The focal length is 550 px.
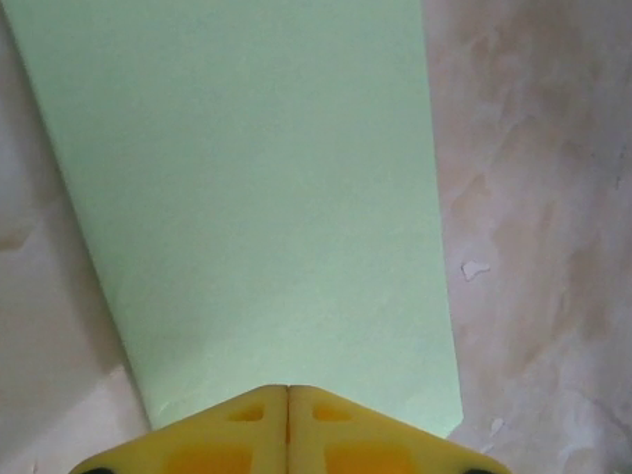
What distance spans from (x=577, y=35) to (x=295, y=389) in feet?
0.573

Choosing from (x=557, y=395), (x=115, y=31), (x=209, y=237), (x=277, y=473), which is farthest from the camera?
(x=557, y=395)

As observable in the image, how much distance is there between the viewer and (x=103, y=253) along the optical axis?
9.5 centimetres

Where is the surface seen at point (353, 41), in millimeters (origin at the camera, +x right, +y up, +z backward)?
(9, 45, -125)

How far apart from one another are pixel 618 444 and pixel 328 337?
266 millimetres

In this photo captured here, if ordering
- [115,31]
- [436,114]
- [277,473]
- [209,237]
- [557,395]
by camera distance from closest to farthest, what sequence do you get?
[277,473]
[115,31]
[209,237]
[436,114]
[557,395]

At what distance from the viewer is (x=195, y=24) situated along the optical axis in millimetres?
97

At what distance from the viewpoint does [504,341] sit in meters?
0.204

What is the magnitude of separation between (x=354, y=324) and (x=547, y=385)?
13.5cm

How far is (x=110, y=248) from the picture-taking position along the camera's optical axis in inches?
3.75

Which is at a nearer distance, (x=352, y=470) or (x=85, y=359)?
(x=352, y=470)

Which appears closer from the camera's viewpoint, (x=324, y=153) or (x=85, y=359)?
(x=85, y=359)

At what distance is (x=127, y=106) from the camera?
9.2cm

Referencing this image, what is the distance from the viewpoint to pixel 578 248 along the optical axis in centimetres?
23.4

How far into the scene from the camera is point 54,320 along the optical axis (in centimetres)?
9.1

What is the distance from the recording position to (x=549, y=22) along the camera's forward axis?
0.182 meters

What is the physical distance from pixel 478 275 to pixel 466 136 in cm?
4.8

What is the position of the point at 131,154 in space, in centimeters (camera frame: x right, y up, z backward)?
(-3.3, 1.4, -9.4)

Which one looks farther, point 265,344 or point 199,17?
point 265,344

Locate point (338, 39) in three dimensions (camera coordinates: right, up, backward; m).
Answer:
(0.005, 0.044, -0.121)

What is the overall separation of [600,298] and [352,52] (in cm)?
19.8

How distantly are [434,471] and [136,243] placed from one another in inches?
2.47

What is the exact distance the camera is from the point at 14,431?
3.55 inches
